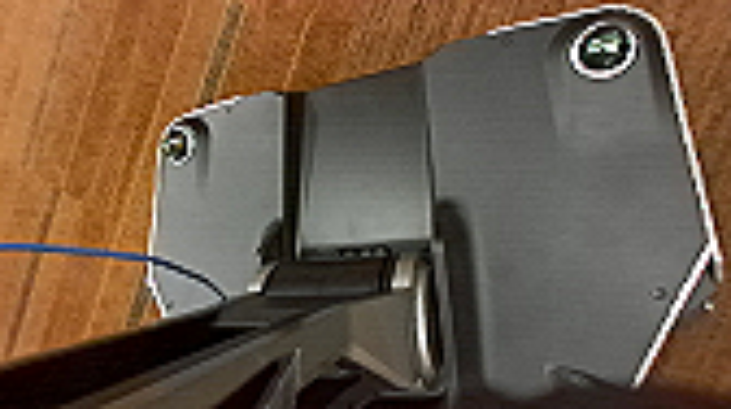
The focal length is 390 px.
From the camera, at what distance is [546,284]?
14.39 inches

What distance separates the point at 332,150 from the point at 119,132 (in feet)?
2.573

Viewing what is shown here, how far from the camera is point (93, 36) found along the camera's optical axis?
106.1 cm

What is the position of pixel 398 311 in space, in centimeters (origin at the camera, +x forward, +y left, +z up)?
(30.1, -2.5, -8.2)

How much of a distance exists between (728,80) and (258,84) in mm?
807

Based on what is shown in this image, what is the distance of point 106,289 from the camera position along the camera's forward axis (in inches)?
40.29

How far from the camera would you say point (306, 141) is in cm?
53.6

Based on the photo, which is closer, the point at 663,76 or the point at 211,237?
the point at 663,76

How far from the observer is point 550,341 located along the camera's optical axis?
355 millimetres

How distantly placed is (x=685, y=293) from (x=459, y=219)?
0.194 m

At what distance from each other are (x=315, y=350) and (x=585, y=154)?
313 mm

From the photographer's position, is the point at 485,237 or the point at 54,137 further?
the point at 54,137

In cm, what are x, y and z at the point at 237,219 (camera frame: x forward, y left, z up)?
(51.4, 16.7, -2.0)

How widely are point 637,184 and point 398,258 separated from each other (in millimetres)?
227

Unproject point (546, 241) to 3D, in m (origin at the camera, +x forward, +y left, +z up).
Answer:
(0.373, -0.172, -0.035)

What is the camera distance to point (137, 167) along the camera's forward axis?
38.81 inches

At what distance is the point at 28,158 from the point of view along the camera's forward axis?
1154mm

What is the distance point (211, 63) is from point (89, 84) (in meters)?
0.412

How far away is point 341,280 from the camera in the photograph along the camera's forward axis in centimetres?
34.3

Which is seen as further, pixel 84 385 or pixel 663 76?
pixel 663 76

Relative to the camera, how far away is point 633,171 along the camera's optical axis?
35.9 cm

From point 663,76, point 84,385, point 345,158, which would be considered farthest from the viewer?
point 345,158

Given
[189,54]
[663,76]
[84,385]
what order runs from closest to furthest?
1. [84,385]
2. [663,76]
3. [189,54]
